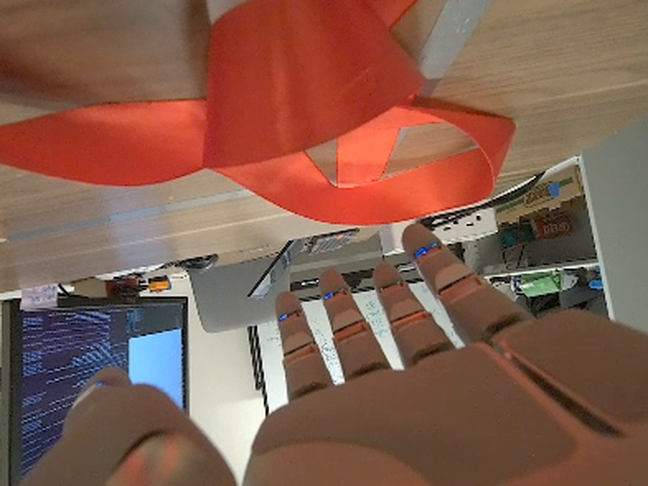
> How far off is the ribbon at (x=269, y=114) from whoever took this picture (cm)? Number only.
11.6
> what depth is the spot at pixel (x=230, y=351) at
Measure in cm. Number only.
209.4
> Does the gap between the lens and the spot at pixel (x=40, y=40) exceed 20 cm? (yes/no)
no
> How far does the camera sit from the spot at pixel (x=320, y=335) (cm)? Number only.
197.9
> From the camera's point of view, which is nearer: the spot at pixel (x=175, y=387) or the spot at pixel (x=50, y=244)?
spot at pixel (x=50, y=244)
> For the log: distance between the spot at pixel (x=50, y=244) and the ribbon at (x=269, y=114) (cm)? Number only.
31.4
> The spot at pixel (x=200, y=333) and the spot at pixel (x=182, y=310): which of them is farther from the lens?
spot at pixel (x=200, y=333)
